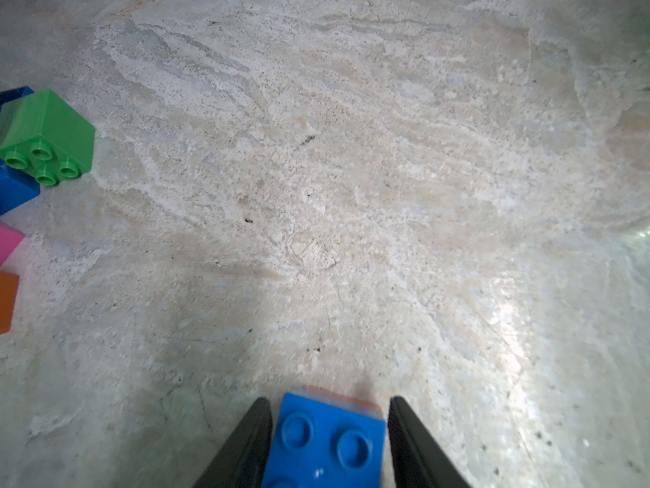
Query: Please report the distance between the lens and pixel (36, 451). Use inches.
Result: 4.9 inches
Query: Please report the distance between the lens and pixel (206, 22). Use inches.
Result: 9.2 inches
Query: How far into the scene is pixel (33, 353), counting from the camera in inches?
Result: 5.7 inches
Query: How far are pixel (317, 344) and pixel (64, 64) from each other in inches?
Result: 12.5 inches
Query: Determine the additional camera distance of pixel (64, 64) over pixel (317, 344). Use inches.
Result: 4.7 inches
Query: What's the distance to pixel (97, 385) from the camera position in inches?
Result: 5.2 inches
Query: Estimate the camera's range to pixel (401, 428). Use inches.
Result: 3.1 inches
